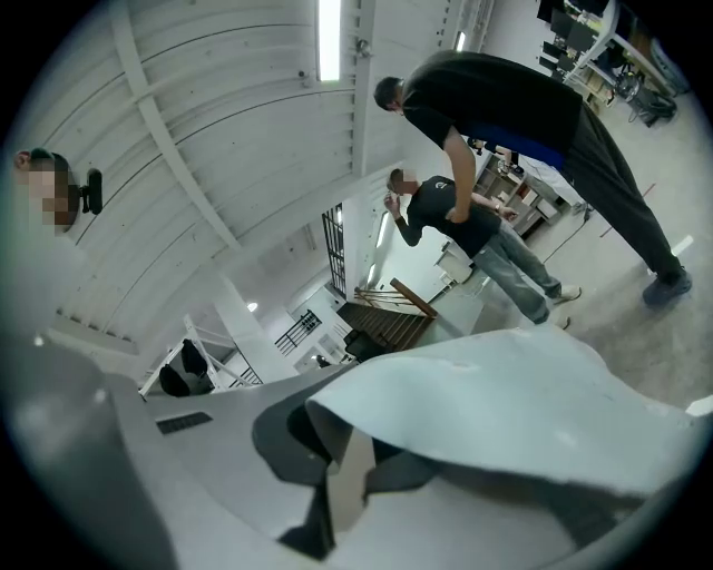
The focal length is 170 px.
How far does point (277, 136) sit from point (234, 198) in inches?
30.73

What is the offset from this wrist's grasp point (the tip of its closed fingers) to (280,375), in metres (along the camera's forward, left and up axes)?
(1.092, 0.640, -0.683)

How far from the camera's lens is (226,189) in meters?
1.284

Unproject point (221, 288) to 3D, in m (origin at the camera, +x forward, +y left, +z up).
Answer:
(1.485, 1.460, -0.044)

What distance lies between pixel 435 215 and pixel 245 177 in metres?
1.809

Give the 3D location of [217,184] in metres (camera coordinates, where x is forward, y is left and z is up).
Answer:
(1.178, 1.347, 0.952)

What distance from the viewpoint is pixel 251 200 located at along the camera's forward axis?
5.195 feet

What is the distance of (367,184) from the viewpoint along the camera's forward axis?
2.542m

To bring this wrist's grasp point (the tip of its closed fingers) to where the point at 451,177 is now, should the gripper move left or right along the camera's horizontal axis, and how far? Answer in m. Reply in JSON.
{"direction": "right", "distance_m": 1.625}

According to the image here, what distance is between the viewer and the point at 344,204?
10.457ft

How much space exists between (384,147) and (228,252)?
2.969 meters

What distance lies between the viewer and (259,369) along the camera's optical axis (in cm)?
118.7

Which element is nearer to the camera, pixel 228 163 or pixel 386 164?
pixel 228 163

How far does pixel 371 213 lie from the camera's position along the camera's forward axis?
371.0cm

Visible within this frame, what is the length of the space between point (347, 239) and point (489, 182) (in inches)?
126.64

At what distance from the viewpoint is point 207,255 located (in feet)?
5.085

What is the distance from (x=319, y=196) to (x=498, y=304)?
8.656 ft

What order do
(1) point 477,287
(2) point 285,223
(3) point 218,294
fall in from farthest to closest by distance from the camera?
(1) point 477,287
(2) point 285,223
(3) point 218,294

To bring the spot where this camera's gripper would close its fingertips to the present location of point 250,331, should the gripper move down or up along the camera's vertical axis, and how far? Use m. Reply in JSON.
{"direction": "down", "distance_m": 0.366}

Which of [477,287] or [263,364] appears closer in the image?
[263,364]

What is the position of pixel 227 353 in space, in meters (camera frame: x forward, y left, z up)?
(1.292, 1.248, -0.648)

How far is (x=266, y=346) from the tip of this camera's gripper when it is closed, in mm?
1539

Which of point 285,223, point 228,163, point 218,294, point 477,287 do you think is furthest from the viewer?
point 477,287

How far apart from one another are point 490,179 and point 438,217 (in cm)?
210.7

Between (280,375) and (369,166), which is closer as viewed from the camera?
(280,375)

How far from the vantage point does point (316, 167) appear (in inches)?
75.53

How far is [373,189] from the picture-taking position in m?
3.177
